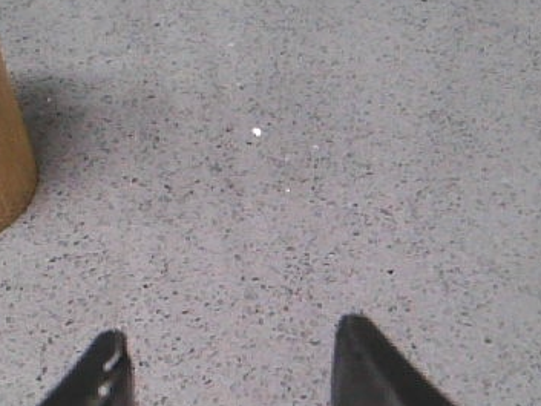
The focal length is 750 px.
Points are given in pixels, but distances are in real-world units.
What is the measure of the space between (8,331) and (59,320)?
0.021 meters

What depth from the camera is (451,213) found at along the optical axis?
0.356m

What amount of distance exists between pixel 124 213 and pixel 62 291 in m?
0.049

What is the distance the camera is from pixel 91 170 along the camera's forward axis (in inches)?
14.52

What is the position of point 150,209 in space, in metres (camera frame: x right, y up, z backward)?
(-0.057, -0.003, -0.354)

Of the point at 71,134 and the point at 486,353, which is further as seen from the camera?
the point at 71,134

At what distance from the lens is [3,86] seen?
312mm

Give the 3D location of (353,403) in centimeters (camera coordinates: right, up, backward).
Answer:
(1.0, -2.6, -9.8)

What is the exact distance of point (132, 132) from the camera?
38.7cm

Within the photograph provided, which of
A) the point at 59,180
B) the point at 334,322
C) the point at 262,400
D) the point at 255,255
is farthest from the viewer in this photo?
the point at 59,180

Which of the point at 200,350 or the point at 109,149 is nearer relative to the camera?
the point at 200,350

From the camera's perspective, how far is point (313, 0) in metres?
0.461

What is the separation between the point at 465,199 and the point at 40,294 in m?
0.199

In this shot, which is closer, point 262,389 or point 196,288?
point 262,389

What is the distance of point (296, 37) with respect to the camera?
438 mm

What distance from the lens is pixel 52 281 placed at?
1.072ft

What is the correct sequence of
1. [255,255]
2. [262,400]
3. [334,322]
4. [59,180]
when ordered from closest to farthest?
[262,400] → [334,322] → [255,255] → [59,180]

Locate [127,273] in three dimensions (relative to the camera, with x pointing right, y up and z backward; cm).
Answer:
(-6.3, -3.1, -33.1)

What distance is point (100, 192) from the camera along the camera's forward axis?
36.0 centimetres

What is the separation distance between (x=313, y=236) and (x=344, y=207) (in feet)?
0.074

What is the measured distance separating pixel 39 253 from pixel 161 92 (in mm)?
118

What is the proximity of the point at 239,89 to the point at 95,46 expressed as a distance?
9.2cm

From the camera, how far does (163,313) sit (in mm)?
319
